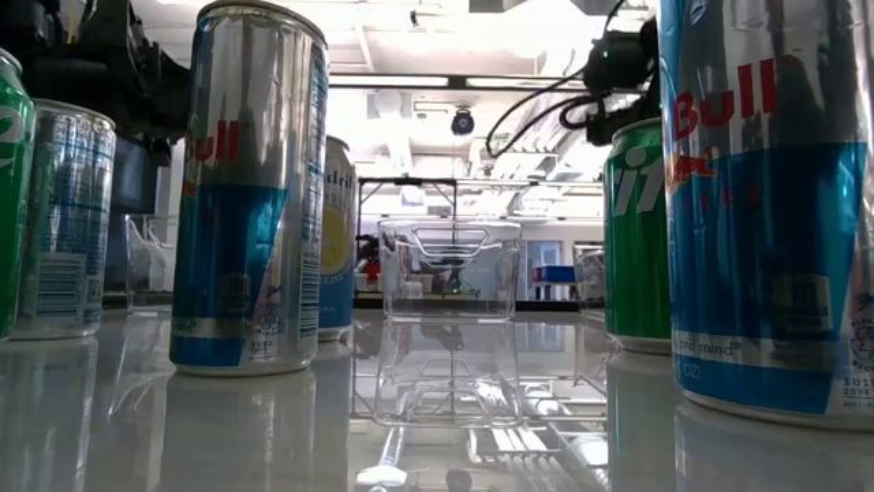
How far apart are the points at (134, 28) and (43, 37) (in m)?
0.072
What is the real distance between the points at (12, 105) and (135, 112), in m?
0.087
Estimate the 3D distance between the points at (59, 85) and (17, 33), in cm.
6.5
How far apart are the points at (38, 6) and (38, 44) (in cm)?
3.2
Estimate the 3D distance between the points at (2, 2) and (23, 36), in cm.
2.7
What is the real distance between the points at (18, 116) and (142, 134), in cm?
9.7
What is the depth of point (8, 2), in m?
0.368
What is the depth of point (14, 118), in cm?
37.6
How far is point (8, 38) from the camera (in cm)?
37.2
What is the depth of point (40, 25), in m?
0.391
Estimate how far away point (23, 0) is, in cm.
37.8
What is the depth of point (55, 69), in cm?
37.0
